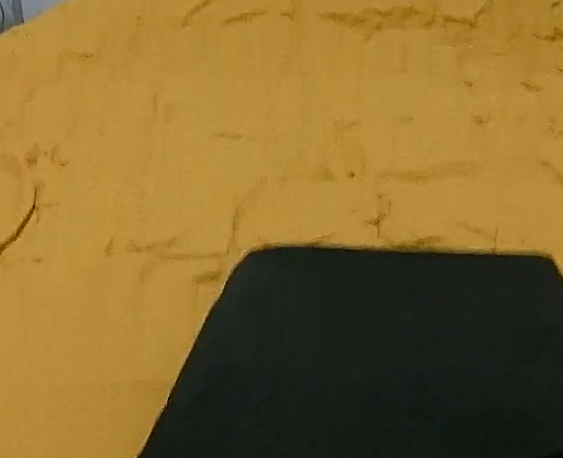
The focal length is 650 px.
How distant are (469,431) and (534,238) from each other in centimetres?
30.5

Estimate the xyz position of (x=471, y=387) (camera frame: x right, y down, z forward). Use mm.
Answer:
(97, 78, 310)

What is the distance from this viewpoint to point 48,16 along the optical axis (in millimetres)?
1355

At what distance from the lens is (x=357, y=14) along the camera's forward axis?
1.464 meters

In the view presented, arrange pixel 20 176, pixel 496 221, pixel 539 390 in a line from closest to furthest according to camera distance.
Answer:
pixel 539 390
pixel 496 221
pixel 20 176

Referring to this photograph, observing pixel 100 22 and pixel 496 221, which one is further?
pixel 100 22

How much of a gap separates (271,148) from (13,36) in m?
0.785

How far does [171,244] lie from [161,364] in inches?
7.50

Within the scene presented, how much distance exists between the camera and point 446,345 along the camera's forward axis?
346mm

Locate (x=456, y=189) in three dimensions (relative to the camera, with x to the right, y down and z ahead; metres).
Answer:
(0.174, -0.042, 0.632)

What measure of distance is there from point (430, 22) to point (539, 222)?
999mm

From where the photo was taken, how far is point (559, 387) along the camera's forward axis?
30.7 centimetres

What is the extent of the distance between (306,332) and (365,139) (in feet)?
1.469

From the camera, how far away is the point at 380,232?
56.3 cm

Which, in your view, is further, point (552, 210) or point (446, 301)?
point (552, 210)

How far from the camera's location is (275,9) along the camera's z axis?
150.1cm

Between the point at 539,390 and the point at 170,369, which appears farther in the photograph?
the point at 170,369

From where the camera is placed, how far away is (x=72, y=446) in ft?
0.947

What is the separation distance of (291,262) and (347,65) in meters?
0.734

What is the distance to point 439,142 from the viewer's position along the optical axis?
0.750m

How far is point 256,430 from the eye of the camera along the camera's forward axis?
28.8cm

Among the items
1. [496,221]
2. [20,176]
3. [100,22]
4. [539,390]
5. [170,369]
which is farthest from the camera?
[100,22]

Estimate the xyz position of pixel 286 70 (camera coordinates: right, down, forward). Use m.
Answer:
(0.009, -0.277, 1.106)
